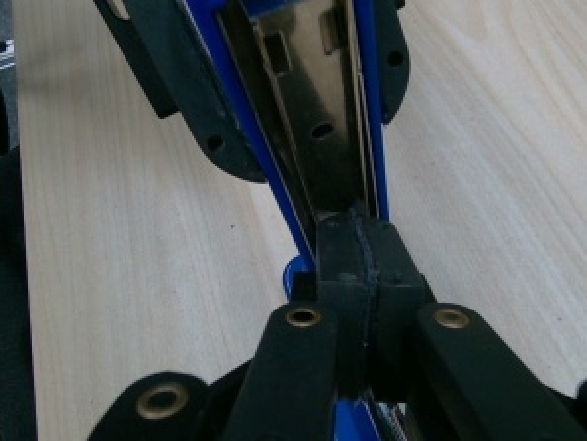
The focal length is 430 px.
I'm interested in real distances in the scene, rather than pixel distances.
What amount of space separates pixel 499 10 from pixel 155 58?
20.4 cm

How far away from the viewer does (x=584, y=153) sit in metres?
0.175

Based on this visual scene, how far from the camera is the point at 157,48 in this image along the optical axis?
2.87 inches

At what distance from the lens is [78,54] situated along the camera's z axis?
249mm

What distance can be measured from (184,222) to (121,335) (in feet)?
0.175

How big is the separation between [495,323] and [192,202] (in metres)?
0.136

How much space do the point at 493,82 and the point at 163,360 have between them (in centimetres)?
19.0

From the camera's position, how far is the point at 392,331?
7.5 cm

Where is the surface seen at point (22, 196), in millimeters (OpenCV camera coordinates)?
(-135, -12, 221)

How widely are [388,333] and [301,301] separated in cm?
1.7

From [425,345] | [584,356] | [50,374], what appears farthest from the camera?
[50,374]

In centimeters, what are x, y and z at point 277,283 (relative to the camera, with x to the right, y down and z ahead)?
(-0.6, 2.6, 17.5)

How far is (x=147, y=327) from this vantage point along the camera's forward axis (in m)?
0.178

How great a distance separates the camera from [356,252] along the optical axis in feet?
0.273

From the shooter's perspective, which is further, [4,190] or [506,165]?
[4,190]

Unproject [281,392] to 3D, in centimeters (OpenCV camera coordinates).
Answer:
(-0.1, 2.2, 5.5)

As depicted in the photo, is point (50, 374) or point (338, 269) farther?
point (50, 374)

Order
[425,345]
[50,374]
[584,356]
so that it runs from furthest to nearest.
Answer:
[50,374], [584,356], [425,345]

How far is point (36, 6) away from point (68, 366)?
0.223m

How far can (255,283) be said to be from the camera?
177 millimetres

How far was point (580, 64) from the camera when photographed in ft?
0.631

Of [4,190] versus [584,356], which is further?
[4,190]

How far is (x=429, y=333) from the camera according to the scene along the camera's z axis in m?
0.066
